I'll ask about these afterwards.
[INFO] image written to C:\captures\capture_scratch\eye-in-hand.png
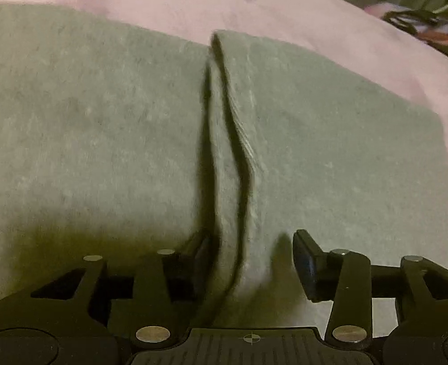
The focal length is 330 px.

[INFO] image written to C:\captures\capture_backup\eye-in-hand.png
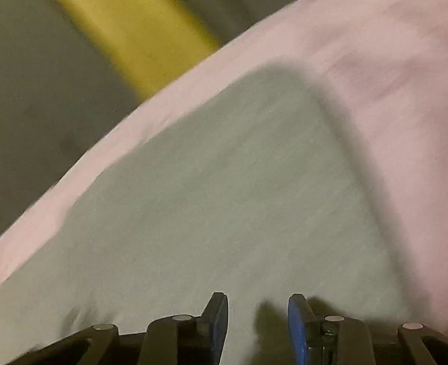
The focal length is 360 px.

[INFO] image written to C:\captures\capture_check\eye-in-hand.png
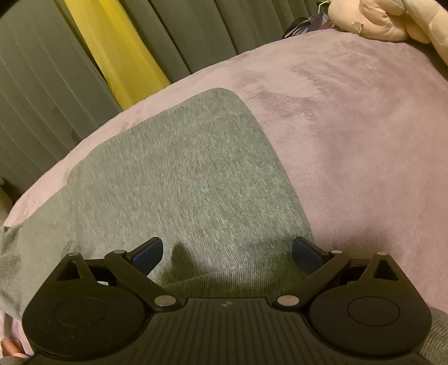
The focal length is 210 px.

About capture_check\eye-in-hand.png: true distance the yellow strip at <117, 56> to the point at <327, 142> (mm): 1056
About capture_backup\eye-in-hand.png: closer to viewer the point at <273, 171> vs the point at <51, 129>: point at <273, 171>
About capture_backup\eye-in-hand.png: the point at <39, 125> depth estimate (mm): 1241
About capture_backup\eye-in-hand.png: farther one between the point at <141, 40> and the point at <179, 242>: point at <141, 40>
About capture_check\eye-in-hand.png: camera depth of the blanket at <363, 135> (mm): 188
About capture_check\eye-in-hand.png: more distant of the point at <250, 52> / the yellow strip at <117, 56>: yellow strip at <117, 56>
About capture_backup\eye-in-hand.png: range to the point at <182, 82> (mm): 493
